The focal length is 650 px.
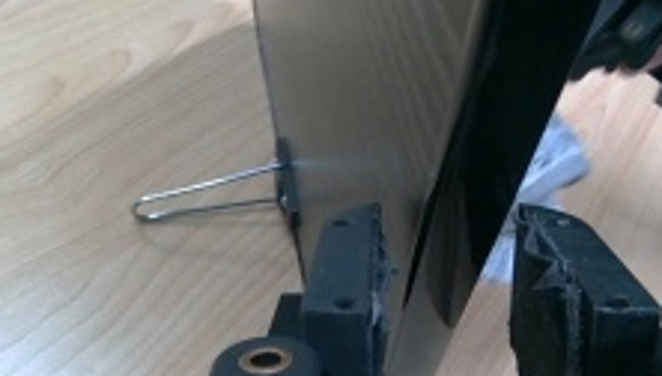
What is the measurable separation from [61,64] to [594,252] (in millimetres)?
315

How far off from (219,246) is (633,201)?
0.978 feet

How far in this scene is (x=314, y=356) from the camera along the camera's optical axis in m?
0.076

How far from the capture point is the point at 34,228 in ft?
0.923

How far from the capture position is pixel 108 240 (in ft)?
0.949

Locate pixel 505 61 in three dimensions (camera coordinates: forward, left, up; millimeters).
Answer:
(64, -17, 12)

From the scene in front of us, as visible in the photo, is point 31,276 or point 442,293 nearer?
point 442,293

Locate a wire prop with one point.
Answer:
(207, 192)

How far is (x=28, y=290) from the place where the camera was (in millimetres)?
263

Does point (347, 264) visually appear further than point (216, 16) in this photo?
No

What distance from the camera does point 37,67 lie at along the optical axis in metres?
0.338

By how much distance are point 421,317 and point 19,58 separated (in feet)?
0.994

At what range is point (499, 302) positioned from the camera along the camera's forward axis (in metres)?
0.343

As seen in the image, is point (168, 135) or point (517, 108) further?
point (168, 135)

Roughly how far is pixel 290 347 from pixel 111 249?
228mm

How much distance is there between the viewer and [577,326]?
0.255ft

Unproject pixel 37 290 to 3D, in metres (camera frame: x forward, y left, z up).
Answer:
(0.264, 0.116, -0.042)

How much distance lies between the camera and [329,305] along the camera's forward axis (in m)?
0.082
